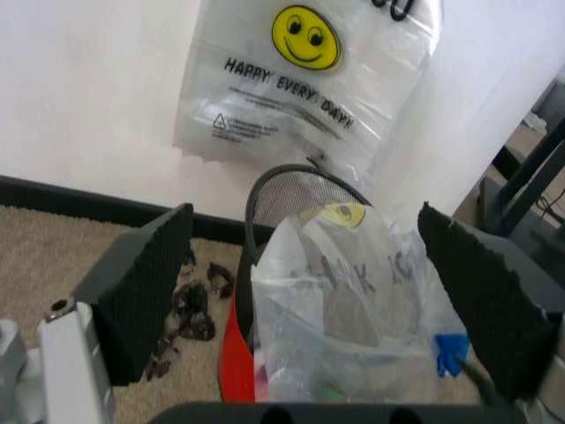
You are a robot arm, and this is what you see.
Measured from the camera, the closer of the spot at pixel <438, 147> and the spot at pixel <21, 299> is the spot at pixel <21, 299>.
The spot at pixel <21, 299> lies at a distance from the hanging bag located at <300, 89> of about 50cm.
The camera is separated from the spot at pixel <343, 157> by 47cm.
